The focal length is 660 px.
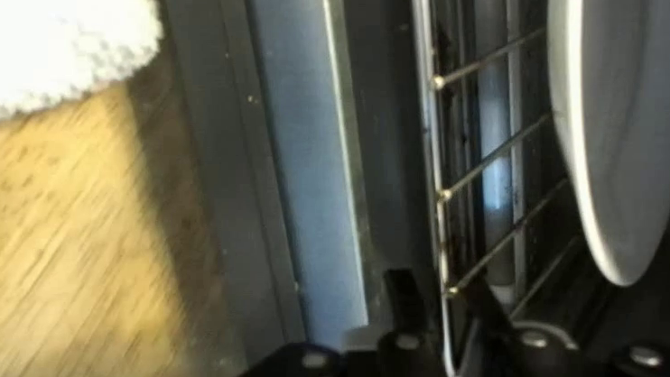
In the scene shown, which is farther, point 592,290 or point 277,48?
point 592,290

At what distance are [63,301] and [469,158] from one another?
173mm

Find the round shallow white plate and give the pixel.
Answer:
(633,85)

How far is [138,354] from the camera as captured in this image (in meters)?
0.18

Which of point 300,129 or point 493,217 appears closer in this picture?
point 300,129

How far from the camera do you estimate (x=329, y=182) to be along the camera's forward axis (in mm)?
184

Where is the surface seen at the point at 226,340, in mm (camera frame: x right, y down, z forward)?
(-35, 49, 210)

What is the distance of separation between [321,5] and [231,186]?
0.167 feet

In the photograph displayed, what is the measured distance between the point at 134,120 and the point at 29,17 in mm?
50

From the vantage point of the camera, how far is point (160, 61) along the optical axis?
0.589 ft

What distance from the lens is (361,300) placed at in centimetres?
19.5

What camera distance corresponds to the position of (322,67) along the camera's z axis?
0.17 meters

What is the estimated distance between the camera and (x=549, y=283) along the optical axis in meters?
0.29

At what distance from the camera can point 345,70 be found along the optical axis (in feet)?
0.57

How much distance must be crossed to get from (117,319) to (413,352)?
89 mm

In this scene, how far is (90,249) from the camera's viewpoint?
0.541ft

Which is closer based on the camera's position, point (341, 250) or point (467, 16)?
point (341, 250)

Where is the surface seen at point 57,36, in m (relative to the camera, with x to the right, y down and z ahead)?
(-0.055, -0.030, 0.131)
